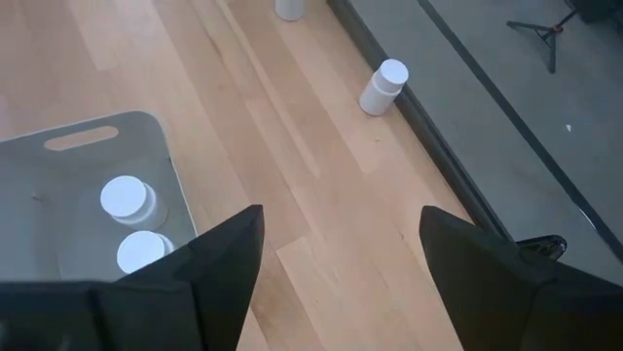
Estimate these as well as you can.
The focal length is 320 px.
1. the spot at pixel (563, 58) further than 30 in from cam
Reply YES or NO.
YES
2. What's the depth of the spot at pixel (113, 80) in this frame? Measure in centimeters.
37.8 cm
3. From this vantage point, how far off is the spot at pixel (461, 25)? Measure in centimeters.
181.2 cm
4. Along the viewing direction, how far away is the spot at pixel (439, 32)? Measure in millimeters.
1760 mm
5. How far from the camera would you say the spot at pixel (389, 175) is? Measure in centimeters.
40.7 cm
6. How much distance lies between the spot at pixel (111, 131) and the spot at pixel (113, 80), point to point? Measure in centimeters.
9.1 cm
